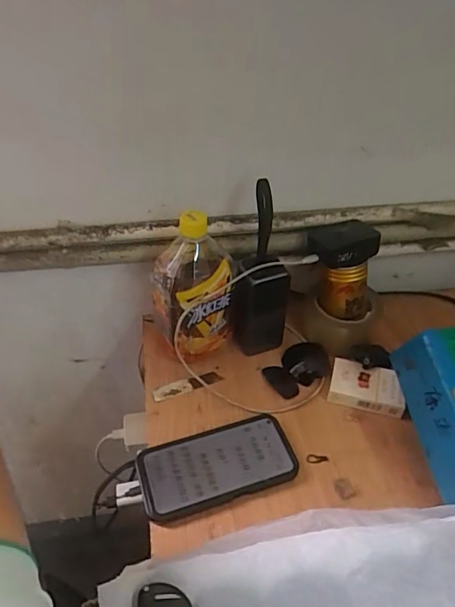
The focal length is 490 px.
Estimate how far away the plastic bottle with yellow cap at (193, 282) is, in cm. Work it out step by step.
Edges: (192, 210), (192, 356)
True span across the line of sight ≈ 17.7 cm
Apparent span = 356 - 210 = 146 px
Distance from the camera = focal length · true span / apparent span = 490 · 17.7 / 146 = 59.4 cm
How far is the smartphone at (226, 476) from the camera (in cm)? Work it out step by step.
Edges: (141, 491), (290, 446)
True span across the line of sight ≈ 16.8 cm
Apparent span = √((290 - 141)² + (491 - 446)²) = 156 px
Distance from the camera = focal length · true span / apparent span = 490 · 16.8 / 156 = 52.8 cm
